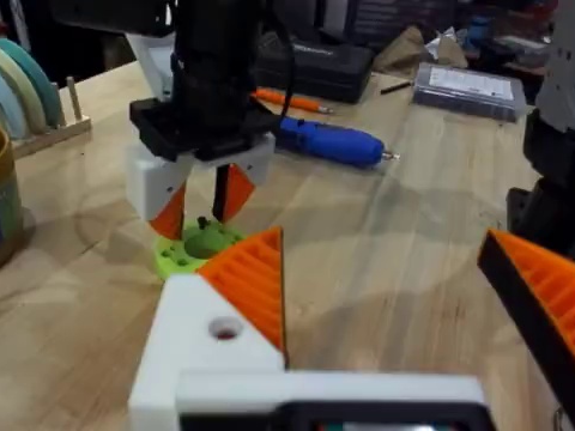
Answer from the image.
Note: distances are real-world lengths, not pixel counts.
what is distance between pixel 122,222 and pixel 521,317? approx 0.384 m
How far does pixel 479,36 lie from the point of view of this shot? That's 1.475 m.
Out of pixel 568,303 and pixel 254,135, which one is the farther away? The more distant is pixel 254,135.
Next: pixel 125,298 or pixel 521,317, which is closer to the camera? Pixel 521,317, I think.
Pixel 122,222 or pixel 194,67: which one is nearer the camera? Looks like pixel 194,67.
